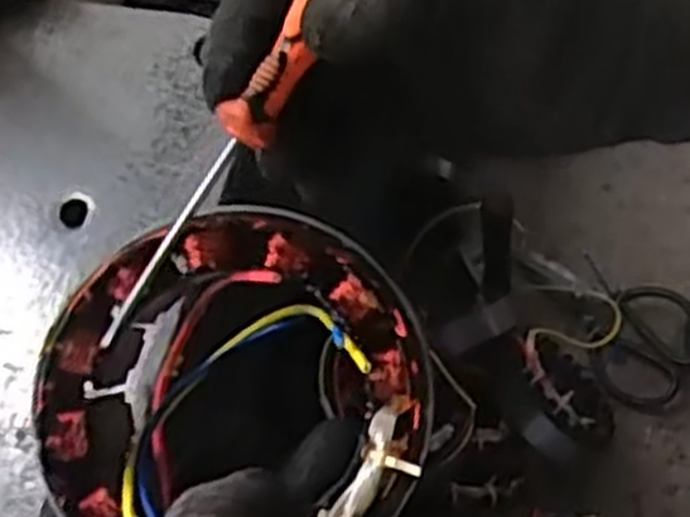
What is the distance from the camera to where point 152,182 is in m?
0.459

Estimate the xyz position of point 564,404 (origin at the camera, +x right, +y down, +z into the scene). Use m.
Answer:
(0.169, 0.112, 0.736)

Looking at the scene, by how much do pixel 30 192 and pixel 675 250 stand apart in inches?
25.77

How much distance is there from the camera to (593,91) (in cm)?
29.7

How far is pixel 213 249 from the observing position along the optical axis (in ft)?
1.003

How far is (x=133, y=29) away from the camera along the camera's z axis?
1.667 feet

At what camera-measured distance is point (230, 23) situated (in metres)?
0.284

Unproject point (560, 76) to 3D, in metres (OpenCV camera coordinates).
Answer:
(0.066, -0.056, 0.288)

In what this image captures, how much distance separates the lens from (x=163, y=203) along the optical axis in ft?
1.486

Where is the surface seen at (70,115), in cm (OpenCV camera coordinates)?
(-12.6, -6.8, 48.3)

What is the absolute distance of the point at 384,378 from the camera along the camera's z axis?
0.301 metres

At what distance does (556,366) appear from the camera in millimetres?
837

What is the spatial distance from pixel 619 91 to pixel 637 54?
0.014 metres

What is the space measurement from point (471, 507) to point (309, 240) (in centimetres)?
45.2

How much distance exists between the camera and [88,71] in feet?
1.628

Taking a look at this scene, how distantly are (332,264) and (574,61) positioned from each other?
96 mm
